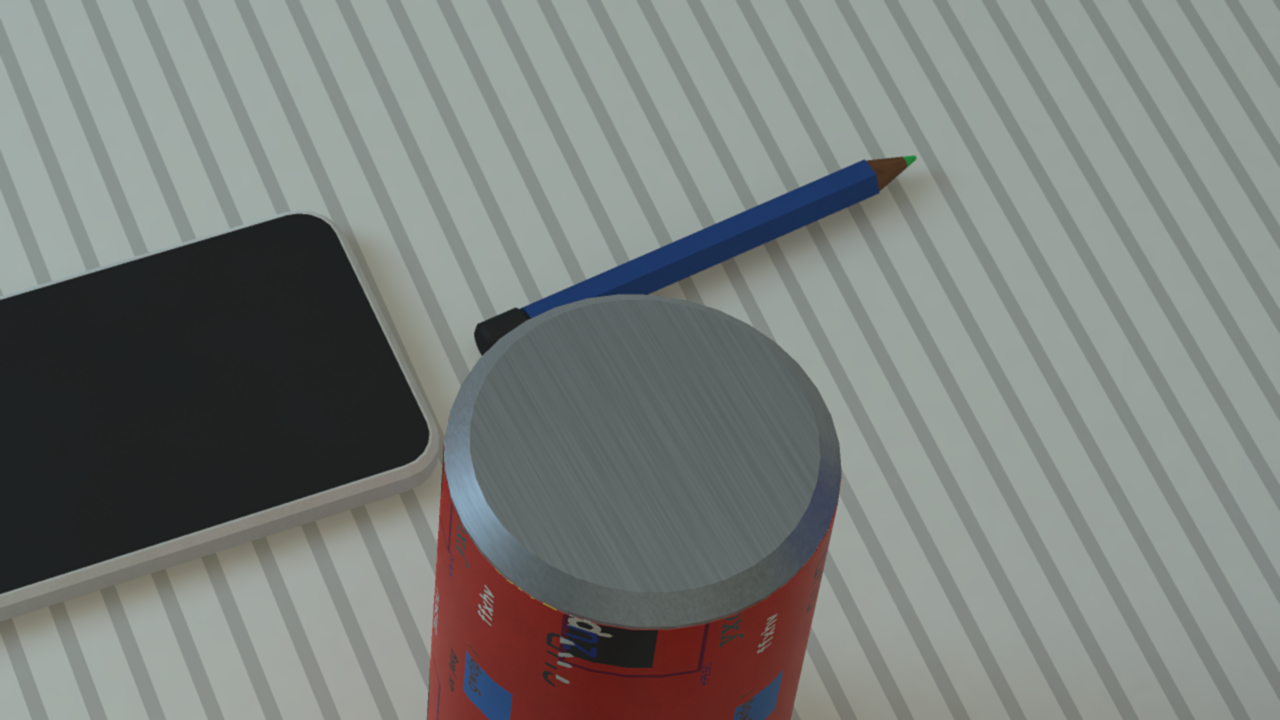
What's the z-distance of the pencil seen at x=713, y=242 from the camera, in centimetres? Reply in plain English.
Roughly 79.5 cm.

Depth to the surface at x=573, y=119, please. Report lengths in centimetres. Reply in plain English.
I'd say 82.2 cm.

Tell me the distance from the viewpoint to the surface at x=449, y=670. Report lengths in centimetres. Reply in plain English.
I'd say 66.2 cm.

